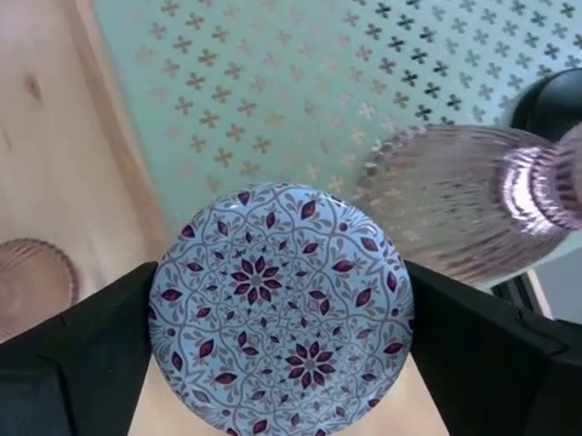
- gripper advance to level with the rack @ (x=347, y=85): 8.0 cm
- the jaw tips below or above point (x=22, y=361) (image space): Above
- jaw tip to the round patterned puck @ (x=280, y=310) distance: 2.3 cm
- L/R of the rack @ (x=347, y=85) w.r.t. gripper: Right
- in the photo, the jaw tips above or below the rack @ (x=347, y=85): Below
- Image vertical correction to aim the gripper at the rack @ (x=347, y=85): Up
